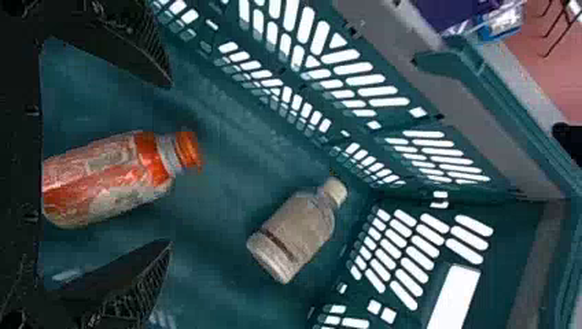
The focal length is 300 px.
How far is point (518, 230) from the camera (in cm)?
24.0
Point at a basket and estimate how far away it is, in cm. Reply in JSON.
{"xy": [461, 204], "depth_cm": 30.4}
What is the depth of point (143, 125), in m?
0.32
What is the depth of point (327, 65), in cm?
23.5
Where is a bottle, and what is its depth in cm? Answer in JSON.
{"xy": [110, 176], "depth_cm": 24.2}
